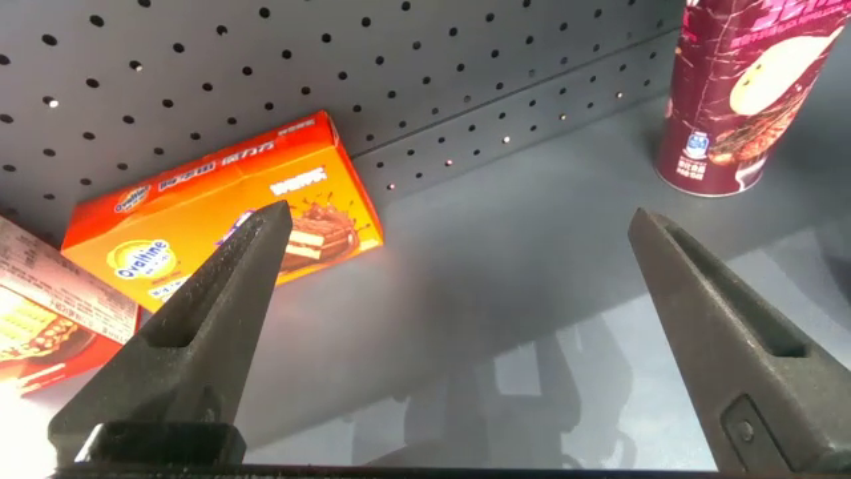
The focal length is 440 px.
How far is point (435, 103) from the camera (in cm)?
30.1
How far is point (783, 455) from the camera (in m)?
0.07
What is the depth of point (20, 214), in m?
0.26
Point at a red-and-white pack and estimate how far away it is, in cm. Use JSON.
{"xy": [41, 306], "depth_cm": 25.6}
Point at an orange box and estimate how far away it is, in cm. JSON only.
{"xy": [233, 200], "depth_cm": 25.6}
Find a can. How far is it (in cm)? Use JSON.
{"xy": [738, 92], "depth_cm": 23.5}
